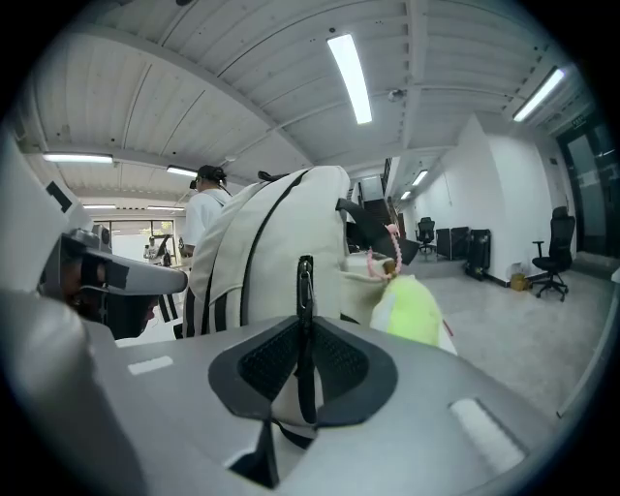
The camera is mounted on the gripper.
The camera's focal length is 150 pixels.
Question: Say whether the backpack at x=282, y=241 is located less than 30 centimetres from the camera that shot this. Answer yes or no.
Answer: Yes

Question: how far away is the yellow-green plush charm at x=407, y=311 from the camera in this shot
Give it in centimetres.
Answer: About 8.7 centimetres

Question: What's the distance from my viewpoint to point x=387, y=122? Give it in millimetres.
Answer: About 1867 millimetres

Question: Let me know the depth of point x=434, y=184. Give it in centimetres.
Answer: About 310.1 centimetres

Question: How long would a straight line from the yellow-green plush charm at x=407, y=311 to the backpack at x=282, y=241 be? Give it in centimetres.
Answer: About 11.9 centimetres

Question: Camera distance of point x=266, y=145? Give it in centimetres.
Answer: About 232.7 centimetres

